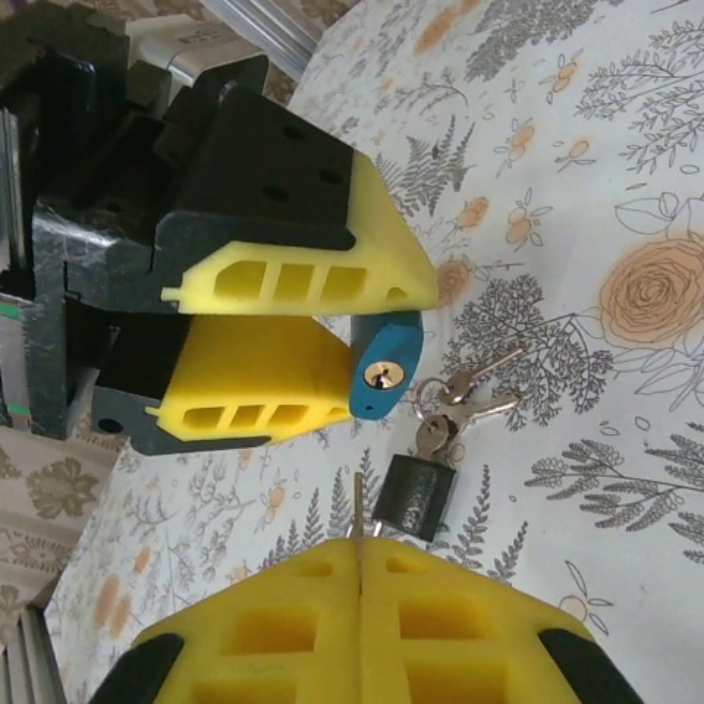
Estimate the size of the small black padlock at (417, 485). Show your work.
Physical span ≈ 2.8 cm
Endpoints: (401, 531), (426, 460)
Span in pixels = sqrt((426 - 401)^2 + (531 - 460)^2) = 75 px
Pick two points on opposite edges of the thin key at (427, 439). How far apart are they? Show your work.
Physical span ≈ 1.8 cm
Endpoints: (417, 450), (448, 419)
Span in pixels = sqrt((448 - 417)^2 + (450 - 419)^2) = 44 px
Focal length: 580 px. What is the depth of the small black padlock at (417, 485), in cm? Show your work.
Distance from the camera = focal length * physical span / span in pixels = 580 * 2.8 / 75 = 21.7 cm
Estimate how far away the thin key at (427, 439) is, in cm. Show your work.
Distance from the camera = focal length * physical span / span in pixels = 580 * 1.8 / 44 = 23.7 cm
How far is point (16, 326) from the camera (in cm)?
11.5
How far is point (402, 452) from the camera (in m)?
0.25
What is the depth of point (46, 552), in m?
0.61
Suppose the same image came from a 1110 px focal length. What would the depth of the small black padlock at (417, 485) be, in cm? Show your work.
Distance from the camera = focal length * physical span / span in pixels = 1110 * 2.8 / 75 = 41.4 cm
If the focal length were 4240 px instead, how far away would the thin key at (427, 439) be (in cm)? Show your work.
Distance from the camera = focal length * physical span / span in pixels = 4240 * 1.8 / 44 = 173.5 cm
